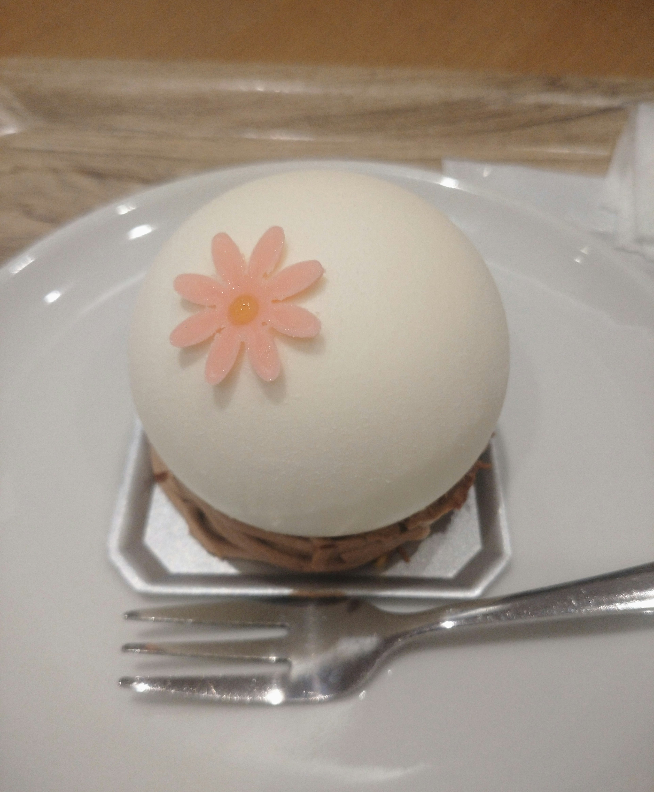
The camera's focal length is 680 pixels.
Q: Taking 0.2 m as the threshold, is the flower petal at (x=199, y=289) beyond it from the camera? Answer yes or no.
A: no
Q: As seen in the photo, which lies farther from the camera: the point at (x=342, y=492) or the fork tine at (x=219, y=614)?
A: fork tine at (x=219, y=614)
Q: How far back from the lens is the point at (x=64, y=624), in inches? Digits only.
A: 5.6
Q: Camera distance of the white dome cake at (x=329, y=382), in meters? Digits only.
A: 0.112
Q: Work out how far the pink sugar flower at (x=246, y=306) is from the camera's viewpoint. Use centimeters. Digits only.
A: 11.4
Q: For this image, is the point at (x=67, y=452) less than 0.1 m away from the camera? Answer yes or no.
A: no
